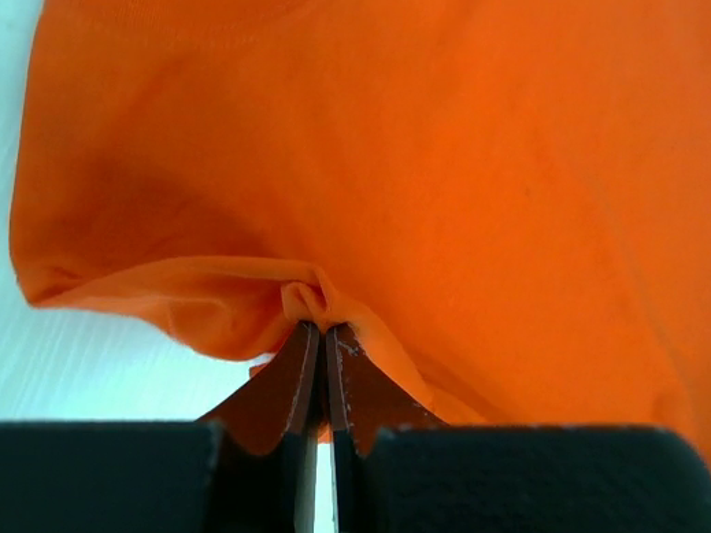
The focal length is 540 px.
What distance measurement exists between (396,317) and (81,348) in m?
0.148

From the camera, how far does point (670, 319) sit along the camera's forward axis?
0.327 meters

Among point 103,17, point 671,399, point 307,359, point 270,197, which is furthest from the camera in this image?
point 671,399

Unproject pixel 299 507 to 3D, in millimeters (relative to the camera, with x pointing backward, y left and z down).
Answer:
(-60, 6, 26)

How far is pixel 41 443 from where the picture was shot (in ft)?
0.118

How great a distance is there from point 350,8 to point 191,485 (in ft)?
0.775

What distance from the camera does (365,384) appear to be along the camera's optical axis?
98 millimetres

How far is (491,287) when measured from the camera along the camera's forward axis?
297 millimetres

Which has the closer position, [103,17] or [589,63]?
[103,17]

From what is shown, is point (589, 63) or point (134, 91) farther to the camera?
point (589, 63)

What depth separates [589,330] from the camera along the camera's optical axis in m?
0.316

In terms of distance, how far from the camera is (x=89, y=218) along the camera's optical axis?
0.736 feet

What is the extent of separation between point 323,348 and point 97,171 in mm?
150

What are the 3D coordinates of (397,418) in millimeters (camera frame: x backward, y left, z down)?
(-82, -6, 22)

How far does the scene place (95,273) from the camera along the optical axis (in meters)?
0.231

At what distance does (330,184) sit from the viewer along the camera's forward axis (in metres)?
0.254

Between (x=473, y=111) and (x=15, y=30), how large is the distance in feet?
0.653

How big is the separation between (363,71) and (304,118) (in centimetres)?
3.4

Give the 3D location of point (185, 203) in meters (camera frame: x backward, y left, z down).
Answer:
(-0.237, 0.075, -0.027)

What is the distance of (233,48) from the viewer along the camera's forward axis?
22.4 cm

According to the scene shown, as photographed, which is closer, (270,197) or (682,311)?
(270,197)

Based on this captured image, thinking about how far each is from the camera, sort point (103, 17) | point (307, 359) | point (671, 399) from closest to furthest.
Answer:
point (307, 359) < point (103, 17) < point (671, 399)

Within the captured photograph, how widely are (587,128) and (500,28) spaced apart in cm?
7.3
